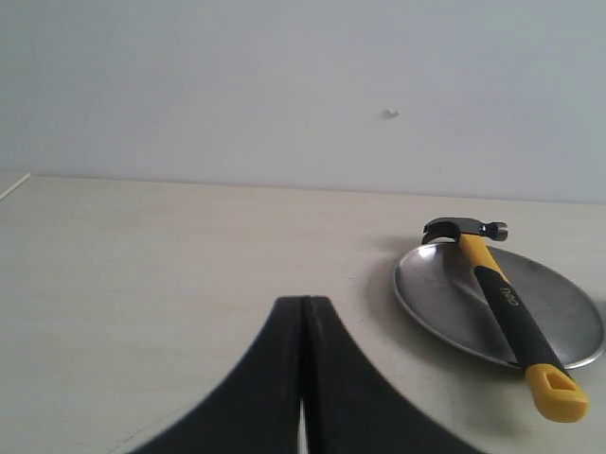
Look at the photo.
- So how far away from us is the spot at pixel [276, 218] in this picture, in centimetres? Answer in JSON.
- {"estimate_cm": 61.1}
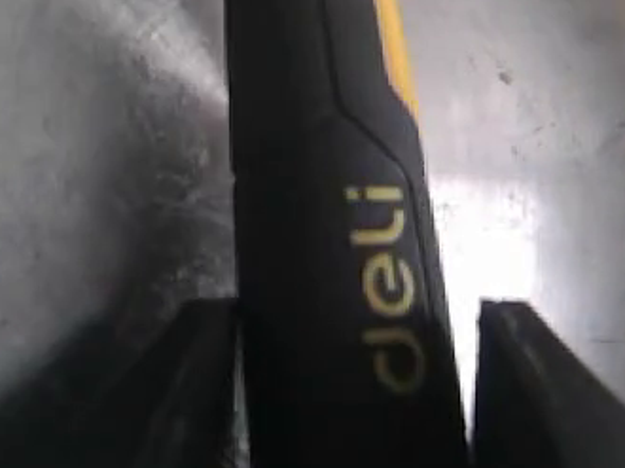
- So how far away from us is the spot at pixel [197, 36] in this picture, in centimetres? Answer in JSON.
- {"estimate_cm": 15.0}
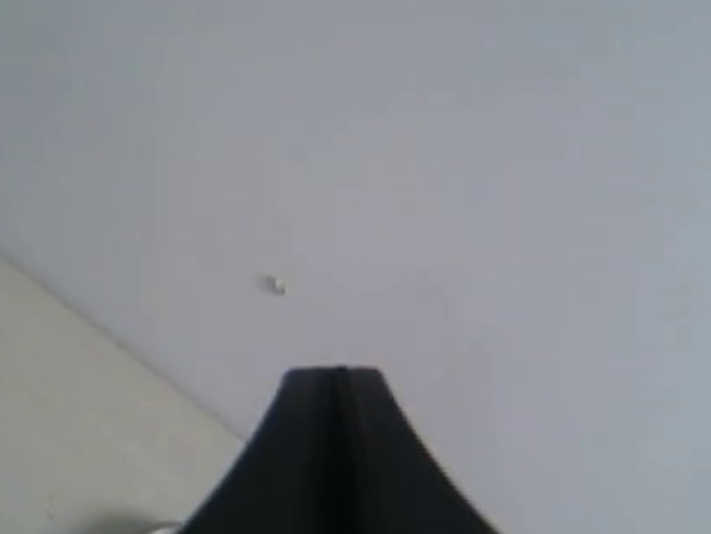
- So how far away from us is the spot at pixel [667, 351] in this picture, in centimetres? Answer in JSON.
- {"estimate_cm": 75.8}
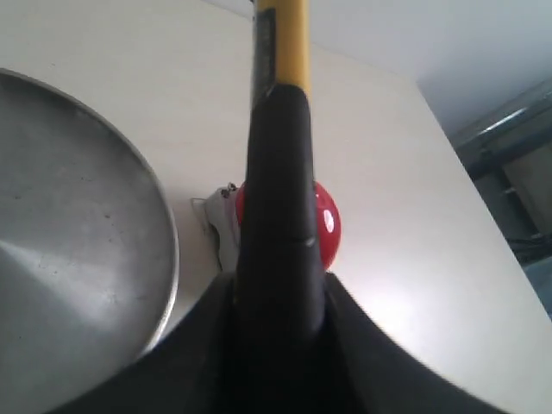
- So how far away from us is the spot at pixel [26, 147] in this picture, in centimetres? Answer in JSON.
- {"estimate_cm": 24.8}
